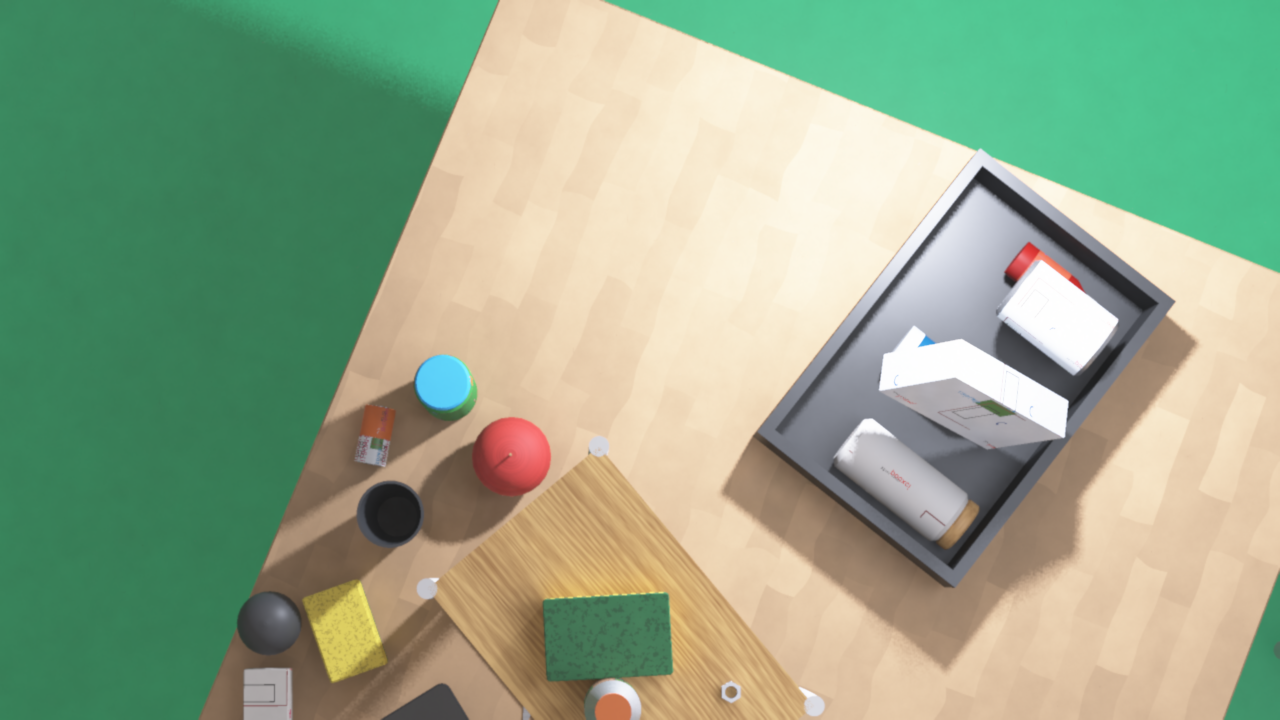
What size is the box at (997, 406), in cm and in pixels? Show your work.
Actual size ≈ 19.5 cm
Edges: (895, 352), (1056, 438)
Apparent size = sqrt((1056 - 895)^2 + (438 - 352)^2) = 183 px
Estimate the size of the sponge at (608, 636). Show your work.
Actual size ≈ 10.8 cm
Edges: (544, 640), (670, 633)
Apparent size = sqrt((670 - 544)^2 + (640 - 633)^2) = 126 px
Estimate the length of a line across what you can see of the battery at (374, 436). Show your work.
Actual size ≈ 6.2 cm
Edges: (369, 464), (380, 406)
Apparent size = sqrt((380 - 369)^2 + (464 - 406)^2) = 59 px
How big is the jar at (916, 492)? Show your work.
Actual size ≈ 15.4 cm
Edges: (848, 438), (964, 530)
Apparent size = sqrt((964 - 848)^2 + (530 - 438)^2) = 148 px
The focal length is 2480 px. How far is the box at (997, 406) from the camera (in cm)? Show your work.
Distance = focal length * actual size / apparent size = 2480 * 19.5 / 183 = 264.3 cm
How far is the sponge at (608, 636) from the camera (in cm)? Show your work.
Distance = focal length * actual size / apparent size = 2480 * 10.8 / 126 = 212.6 cm
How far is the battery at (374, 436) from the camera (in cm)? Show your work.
Distance = focal length * actual size / apparent size = 2480 * 6.2 / 59 = 260.6 cm
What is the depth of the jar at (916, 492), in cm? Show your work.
Distance = focal length * actual size / apparent size = 2480 * 15.4 / 148 = 258.1 cm
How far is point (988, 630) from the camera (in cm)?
263.0
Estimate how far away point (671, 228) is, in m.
2.658
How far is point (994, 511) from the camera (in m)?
2.593
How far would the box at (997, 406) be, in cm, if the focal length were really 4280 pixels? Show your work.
Distance = focal length * actual size / apparent size = 4280 * 19.5 / 183 = 456.1 cm
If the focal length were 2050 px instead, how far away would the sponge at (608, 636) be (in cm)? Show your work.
Distance = focal length * actual size / apparent size = 2050 * 10.8 / 126 = 175.7 cm
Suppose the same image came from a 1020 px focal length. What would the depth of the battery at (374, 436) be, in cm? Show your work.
Distance = focal length * actual size / apparent size = 1020 * 6.2 / 59 = 107.2 cm
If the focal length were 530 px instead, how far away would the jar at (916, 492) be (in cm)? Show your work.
Distance = focal length * actual size / apparent size = 530 * 15.4 / 148 = 55.1 cm
